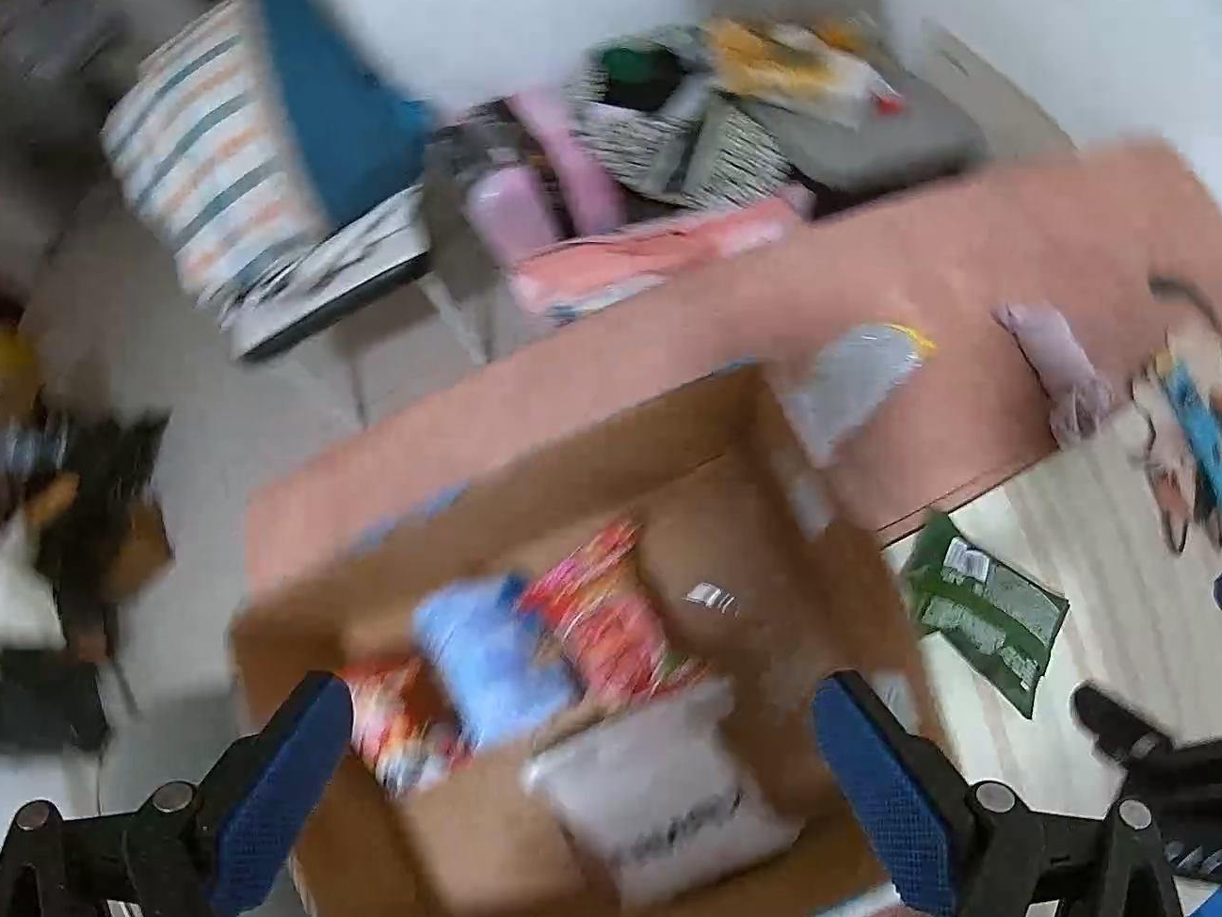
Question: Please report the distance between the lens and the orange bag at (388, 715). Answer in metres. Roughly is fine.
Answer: Approximately 0.33 metres.

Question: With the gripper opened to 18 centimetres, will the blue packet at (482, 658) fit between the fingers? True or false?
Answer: true

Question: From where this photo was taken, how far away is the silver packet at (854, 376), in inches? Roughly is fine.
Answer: It's 14 inches away.

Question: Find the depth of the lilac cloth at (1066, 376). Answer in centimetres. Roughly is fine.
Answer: It's about 30 centimetres away.

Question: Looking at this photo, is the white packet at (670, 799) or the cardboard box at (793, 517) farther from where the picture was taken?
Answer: The cardboard box is farther.

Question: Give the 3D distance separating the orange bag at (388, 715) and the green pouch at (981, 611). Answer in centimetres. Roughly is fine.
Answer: They're about 37 centimetres apart.

